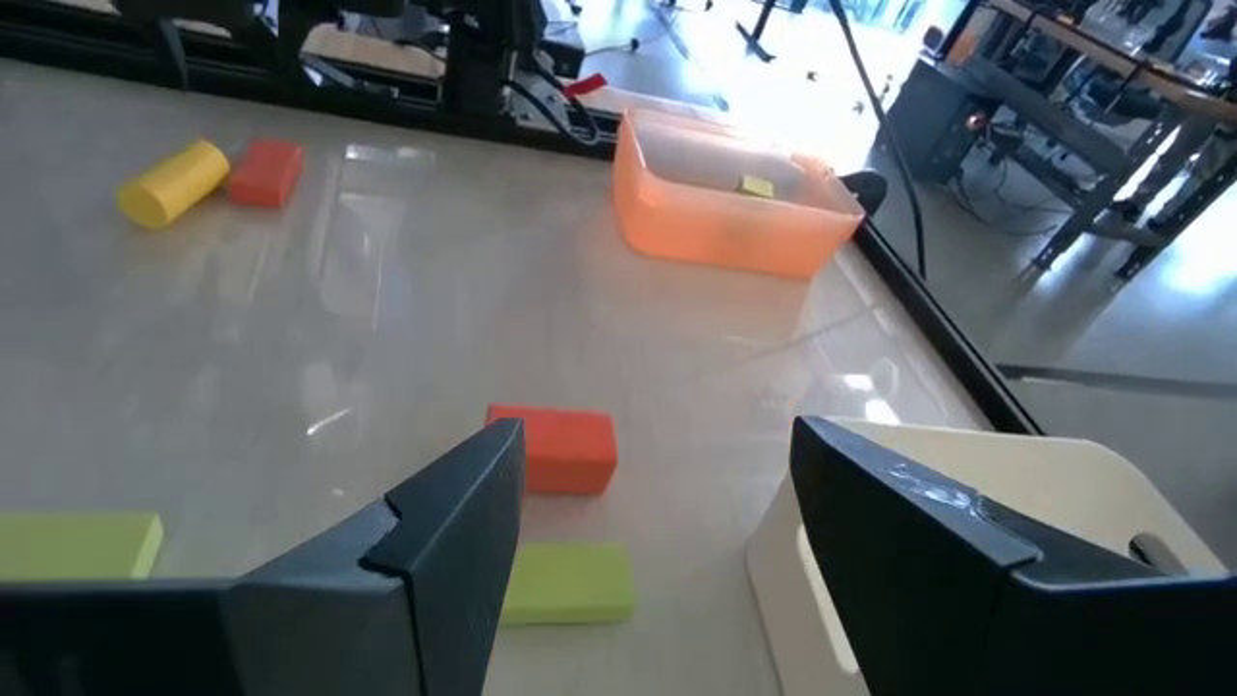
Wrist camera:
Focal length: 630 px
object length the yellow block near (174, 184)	2.5 in
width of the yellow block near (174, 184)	1.2 in
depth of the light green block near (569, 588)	9.9 in
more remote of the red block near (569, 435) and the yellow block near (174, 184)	the yellow block
